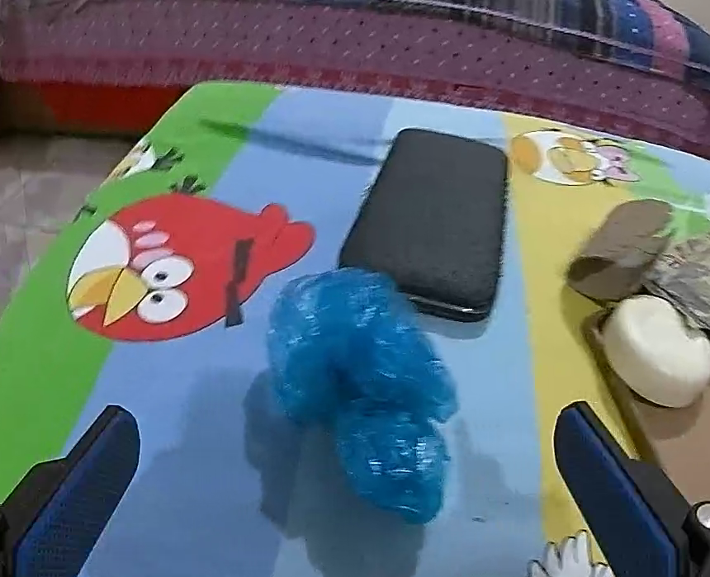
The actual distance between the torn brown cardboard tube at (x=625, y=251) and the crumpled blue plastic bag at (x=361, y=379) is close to 154 millimetres.
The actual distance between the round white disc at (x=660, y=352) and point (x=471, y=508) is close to 110 millimetres.
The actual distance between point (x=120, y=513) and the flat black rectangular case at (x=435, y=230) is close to 201 millimetres.
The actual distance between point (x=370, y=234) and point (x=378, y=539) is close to 150 millimetres.
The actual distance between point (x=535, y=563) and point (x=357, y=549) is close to 65 millimetres.
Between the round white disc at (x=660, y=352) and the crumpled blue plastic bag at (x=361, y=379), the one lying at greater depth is the round white disc.
